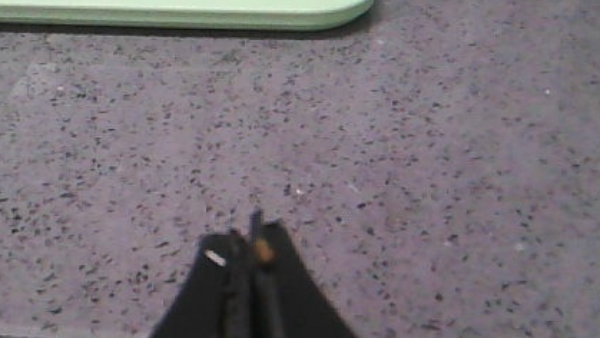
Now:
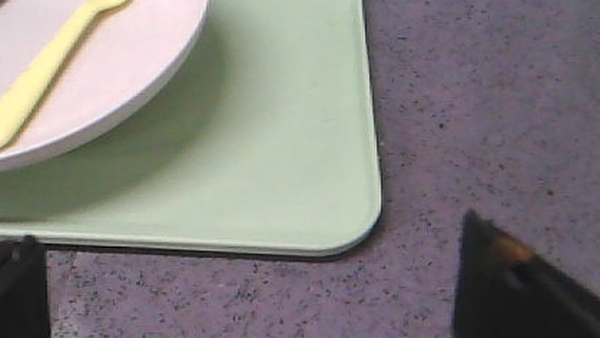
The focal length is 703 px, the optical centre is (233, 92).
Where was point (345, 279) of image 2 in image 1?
[340, 49]
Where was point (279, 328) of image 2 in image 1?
[268, 79]
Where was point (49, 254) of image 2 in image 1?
[21, 34]
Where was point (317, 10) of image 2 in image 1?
out of view
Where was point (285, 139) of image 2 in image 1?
out of view
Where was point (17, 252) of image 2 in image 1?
on the gripper
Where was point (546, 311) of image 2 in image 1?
on the gripper
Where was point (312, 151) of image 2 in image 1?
out of view
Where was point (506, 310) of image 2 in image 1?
on the gripper
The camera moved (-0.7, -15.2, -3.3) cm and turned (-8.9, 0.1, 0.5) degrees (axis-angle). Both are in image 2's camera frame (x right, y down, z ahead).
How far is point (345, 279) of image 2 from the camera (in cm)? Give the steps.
In image 1: (340, 49)
Lens distortion: small
With the camera's turn undone = (340, 49) rotated by (8.9, -0.1, -0.5) degrees = (340, -63)
Parallax in y = -63 − 279 = -342 px
Pixels from centre = -63 − 92 = -155 px
Depth = (focal length × move down − pixels from centre × move ahead) / parallax = (703 × (-15.2) − (-155) × (-3.3)) / (-342) = (-10685.6 − 511.5) / (-342) = -11197.1 / (-342) = 32.7 cm
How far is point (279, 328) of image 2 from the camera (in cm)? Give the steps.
In image 1: (268, 79)
Lens distortion: small
With the camera's turn undone = (268, 79) rotated by (8.9, -0.1, -0.5) degrees = (267, -32)
Parallax in y = -32 − 328 = -360 px
Pixels from centre = -32 − 92 = -124 px
Depth = (focal length × move down − pixels from centre × move ahead) / parallax = (703 × (-15.2) − (-124) × (-3.3)) / (-360) = (-10685.6 − 409.2) / (-360) = -11094.8 / (-360) = 30.8 cm
